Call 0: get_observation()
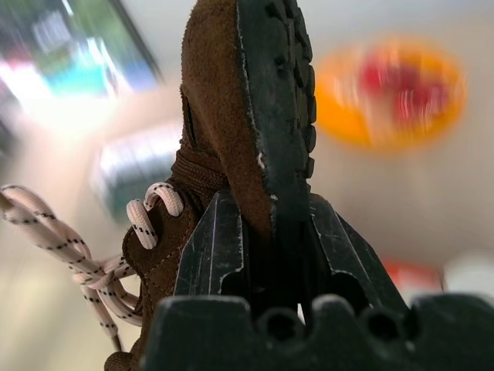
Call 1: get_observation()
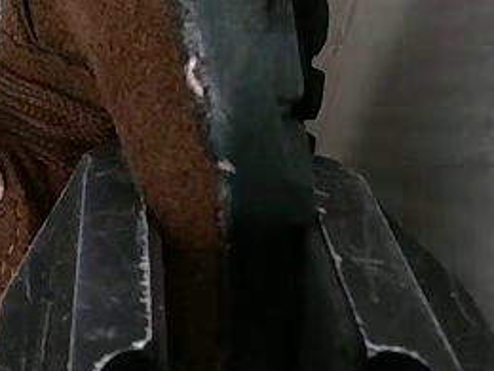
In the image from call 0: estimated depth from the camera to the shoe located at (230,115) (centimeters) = 7.0
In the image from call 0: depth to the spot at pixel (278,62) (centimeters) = 7.0
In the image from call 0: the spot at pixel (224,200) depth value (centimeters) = 8.0
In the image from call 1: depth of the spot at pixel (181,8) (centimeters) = 6.8
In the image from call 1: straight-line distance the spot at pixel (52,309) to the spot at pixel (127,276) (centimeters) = 0.7
